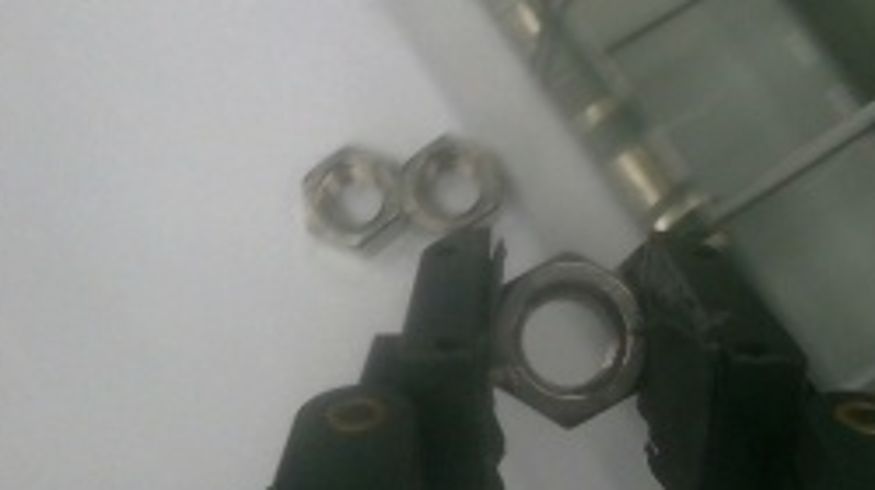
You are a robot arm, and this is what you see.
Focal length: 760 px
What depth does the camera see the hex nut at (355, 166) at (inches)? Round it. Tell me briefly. Maybe 7 inches.
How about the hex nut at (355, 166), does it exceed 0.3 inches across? Yes.
